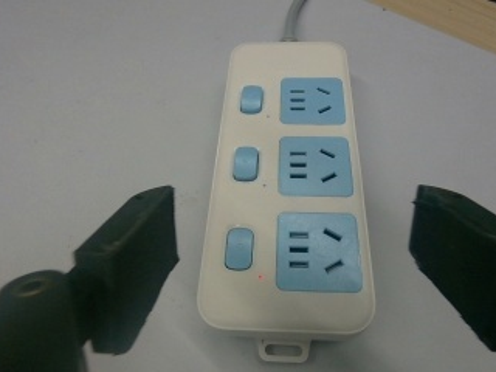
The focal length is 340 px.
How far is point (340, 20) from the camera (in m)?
0.266
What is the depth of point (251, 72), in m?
0.194
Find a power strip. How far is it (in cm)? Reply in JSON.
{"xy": [289, 186], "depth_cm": 15.5}
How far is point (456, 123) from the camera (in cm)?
20.9
